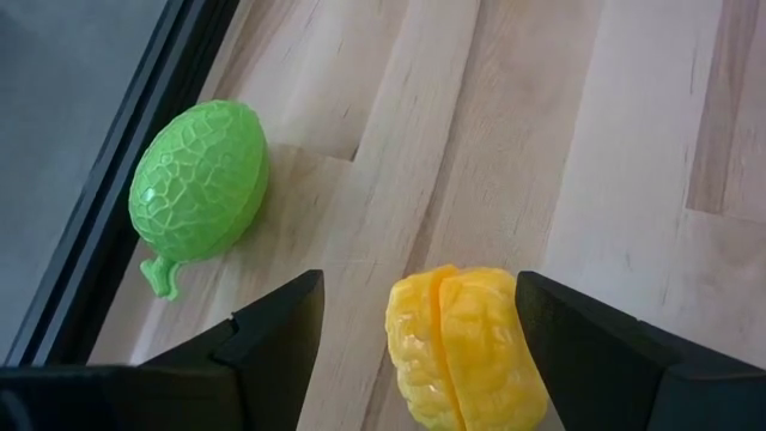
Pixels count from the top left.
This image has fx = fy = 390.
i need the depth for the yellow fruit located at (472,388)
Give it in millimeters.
109
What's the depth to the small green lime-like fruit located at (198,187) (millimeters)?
141
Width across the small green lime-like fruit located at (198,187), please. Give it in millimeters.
62
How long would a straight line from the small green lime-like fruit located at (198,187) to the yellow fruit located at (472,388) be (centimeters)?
11.5
